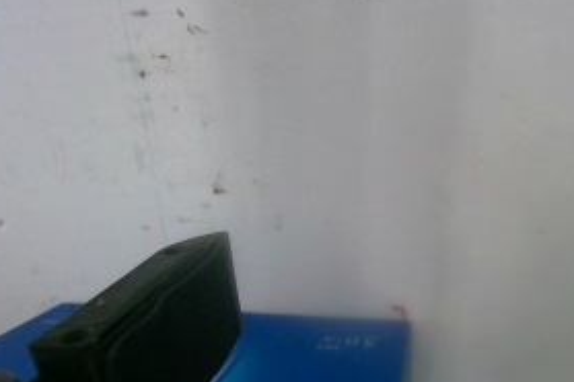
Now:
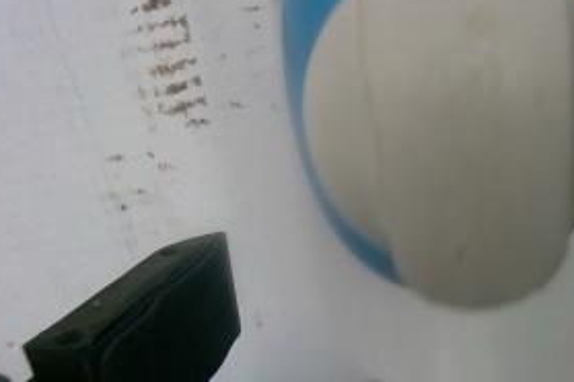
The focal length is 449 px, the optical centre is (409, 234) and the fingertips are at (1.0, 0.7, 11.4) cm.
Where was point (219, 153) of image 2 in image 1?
[258, 17]
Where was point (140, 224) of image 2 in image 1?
[159, 96]
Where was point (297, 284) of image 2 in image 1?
[326, 185]
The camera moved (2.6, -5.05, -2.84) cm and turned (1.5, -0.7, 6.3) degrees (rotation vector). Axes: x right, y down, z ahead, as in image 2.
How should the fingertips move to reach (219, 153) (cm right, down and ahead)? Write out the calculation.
In image 1: (258, 17)
Lens distortion: small
Corrected for the turn = (258, 17) rotated by (-1.5, 0.7, -6.3) degrees = (244, 49)
Parallax in y = 49 - 153 = -104 px
Pixels from centre = 49 - 234 = -185 px
Depth = (focal length * move down - pixels from centre * move ahead) / parallax = (449 * (-5.05) - (-185) * (-2.84)) / (-104) = (-2267.45 - 525.4) / (-104) = -2792.85 / (-104) = 26.9 cm
Right of the camera ~ -11.5 cm
Down from the camera ~ -5.0 cm
Offset = (right, down, depth) - fingertips = (-11.5, -5.0, 26.9) - (1.0, 0.7, 11.4) = (-12.5, -5.7, 15.5) cm
Would closing now pinch that exact spot? no
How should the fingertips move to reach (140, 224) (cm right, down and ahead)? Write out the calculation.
In image 1: (159, 96)
Lens distortion: small
Corrected for the turn = (159, 96) rotated by (-1.5, 0.7, -6.3) degrees = (155, 137)
Parallax in y = 137 - 224 = -87 px
Pixels from centre = 137 - 234 = -97 px
Depth = (focal length * move down - pixels from centre * move ahead) / parallax = (449 * (-5.05) - (-97) * (-2.84)) / (-87) = (-2267.45 - 275.48) / (-87) = -2542.93 / (-87) = 29.2 cm
Right of the camera ~ -17.7 cm
Down from the camera ~ -0.7 cm
Offset = (right, down, depth) - fingertips = (-17.7, -0.7, 29.2) - (1.0, 0.7, 11.4) = (-18.7, -1.4, 17.8) cm
Would closing now pinch that exact spot? no
